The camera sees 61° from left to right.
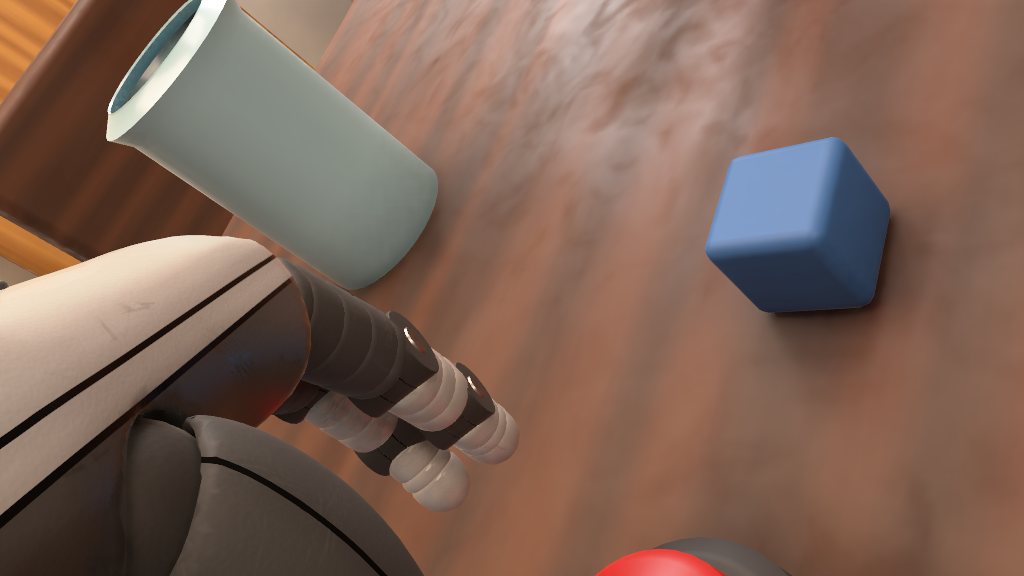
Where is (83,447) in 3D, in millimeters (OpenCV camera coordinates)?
(-35, 13, 72)

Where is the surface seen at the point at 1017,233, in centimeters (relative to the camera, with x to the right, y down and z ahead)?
(12.2, -1.3, 20.9)

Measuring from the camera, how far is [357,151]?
392 mm

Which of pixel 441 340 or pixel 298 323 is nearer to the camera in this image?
pixel 298 323

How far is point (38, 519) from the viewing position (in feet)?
0.209

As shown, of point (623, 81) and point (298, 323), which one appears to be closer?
point (298, 323)

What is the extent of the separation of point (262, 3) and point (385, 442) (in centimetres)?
234.6

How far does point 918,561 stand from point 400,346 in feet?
0.390

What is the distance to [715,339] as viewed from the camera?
255 mm

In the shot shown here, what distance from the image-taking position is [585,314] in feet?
0.988

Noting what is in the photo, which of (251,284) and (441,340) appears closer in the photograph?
(251,284)

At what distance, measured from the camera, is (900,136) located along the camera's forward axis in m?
0.249

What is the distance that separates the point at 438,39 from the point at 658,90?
22.8 centimetres

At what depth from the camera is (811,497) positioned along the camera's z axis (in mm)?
209

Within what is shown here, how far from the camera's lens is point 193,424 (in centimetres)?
8.7

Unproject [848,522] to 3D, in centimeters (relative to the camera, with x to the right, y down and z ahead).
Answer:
(7.7, 5.4, 19.9)

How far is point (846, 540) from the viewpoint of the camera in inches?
7.77

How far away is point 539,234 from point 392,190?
0.091 metres

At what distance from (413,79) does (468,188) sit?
149mm

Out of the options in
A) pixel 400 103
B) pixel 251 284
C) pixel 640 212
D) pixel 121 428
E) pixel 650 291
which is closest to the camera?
pixel 121 428

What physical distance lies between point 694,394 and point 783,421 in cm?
3.1

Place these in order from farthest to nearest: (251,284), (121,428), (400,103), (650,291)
(400,103) > (650,291) > (251,284) > (121,428)

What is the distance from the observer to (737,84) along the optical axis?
1.023 ft
